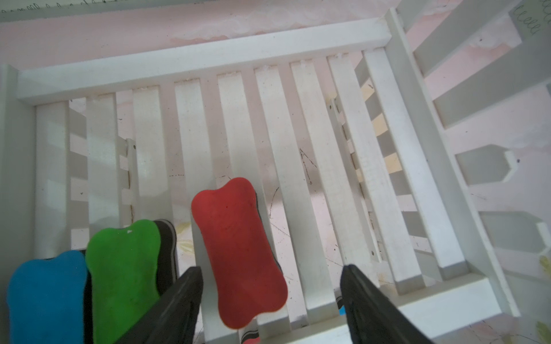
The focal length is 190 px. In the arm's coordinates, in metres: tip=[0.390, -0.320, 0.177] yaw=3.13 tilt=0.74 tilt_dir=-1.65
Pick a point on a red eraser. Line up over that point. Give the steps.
Red eraser: pixel (251, 283)
Spot straight below the gripper: (271, 272)
Gap right in the picture ≈ -0.011 m
Gap up in the picture ≈ -0.004 m
Picture right, in the arm's axes = (cos(yaw), sin(yaw)) = (cos(3.13), sin(3.13)) = (-1.000, 0.012)
Picture up, in the arm's axes = (-sin(yaw), cos(yaw)) = (-0.012, -1.000)
Move = gap right · picture right + gap up · picture up = -0.011 · (-1.000, 0.012) + (-0.004) · (-0.012, -1.000) = (0.011, 0.004) m
New position = tip + move = (0.390, -0.320) + (0.011, 0.004) = (0.401, -0.316) m
Distance to move = √(0.011² + 0.004²) = 0.012 m
Already lined up (within 0.02 m)? 0.012 < 0.02, so yes
